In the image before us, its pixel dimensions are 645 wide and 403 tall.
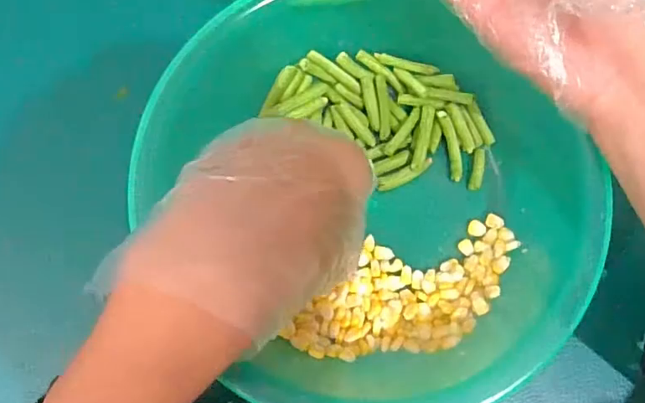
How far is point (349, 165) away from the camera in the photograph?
0.731ft

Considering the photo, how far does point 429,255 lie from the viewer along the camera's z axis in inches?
11.74

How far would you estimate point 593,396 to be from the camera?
0.28 metres

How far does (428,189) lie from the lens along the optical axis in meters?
0.31
